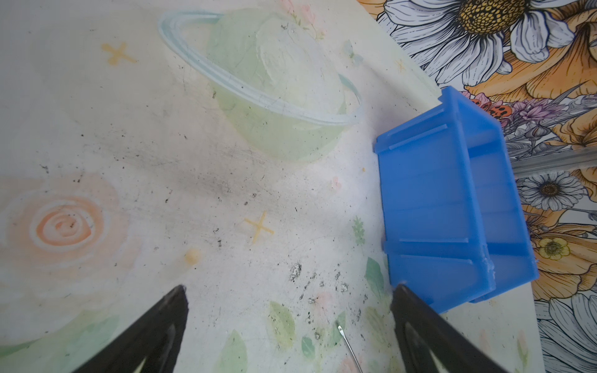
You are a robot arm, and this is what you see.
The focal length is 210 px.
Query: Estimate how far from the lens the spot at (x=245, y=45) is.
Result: Seen from the camera, the spot at (x=245, y=45) lies at a depth of 0.251 metres.
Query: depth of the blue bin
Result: Along the camera's viewing axis, the blue bin is 0.227 metres out.
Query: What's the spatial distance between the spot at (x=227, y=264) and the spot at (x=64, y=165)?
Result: Taking depth into account, the spot at (x=227, y=264) and the spot at (x=64, y=165) are 0.138 metres apart.
